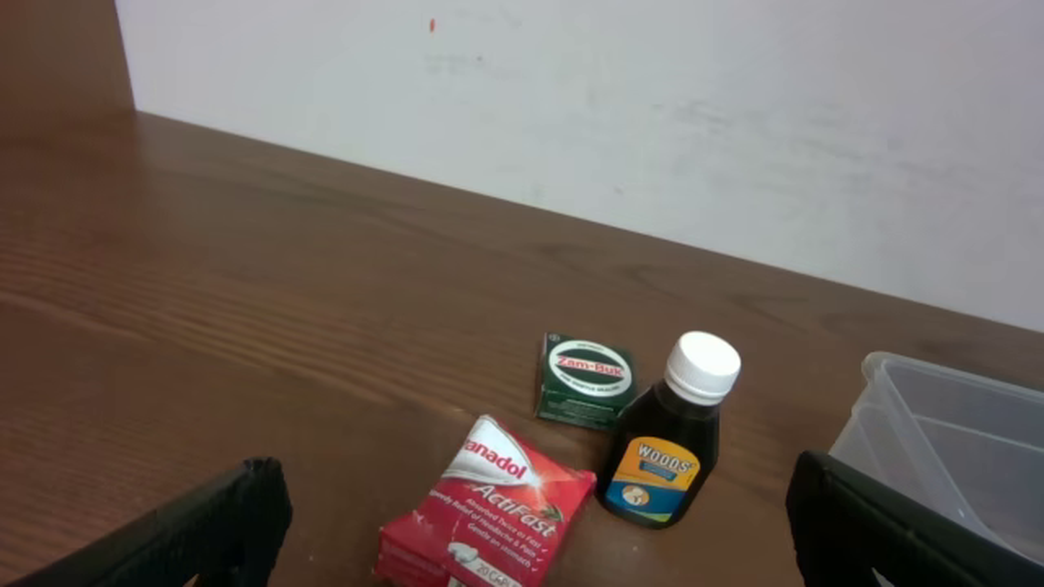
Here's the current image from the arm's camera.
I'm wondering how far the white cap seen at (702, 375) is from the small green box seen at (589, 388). About 11 cm, straight-line.
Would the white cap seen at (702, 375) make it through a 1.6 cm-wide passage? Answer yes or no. no
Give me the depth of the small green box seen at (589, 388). Close to 33 cm.
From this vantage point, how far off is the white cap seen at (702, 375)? Its depth is about 23 cm.
